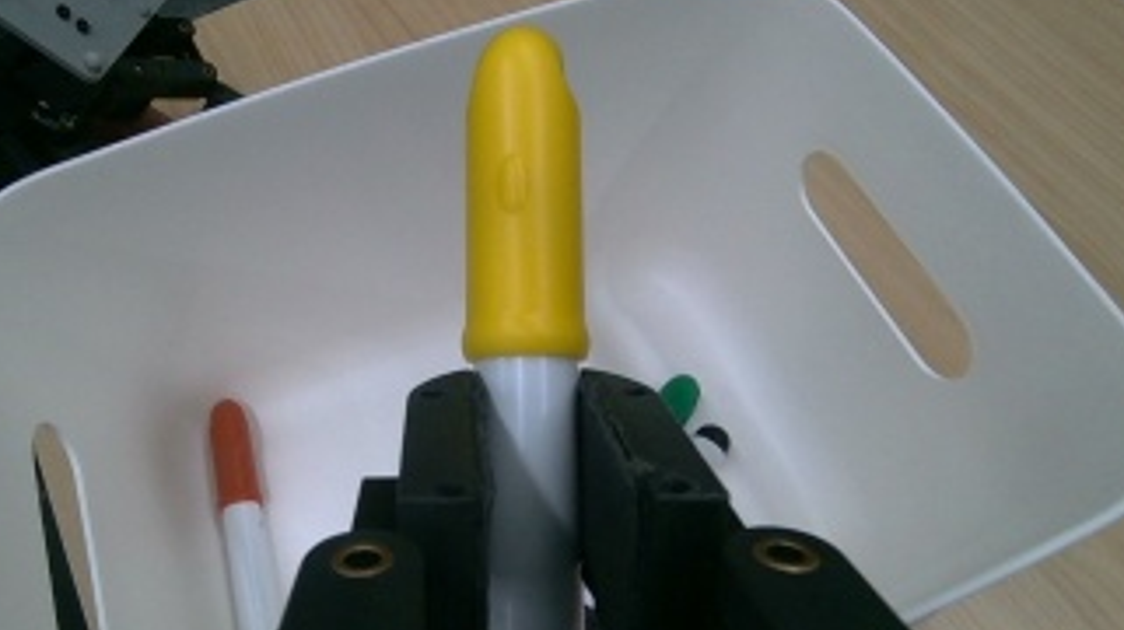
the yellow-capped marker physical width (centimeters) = 1.5
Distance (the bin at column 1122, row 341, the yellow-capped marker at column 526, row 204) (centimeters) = 15.2
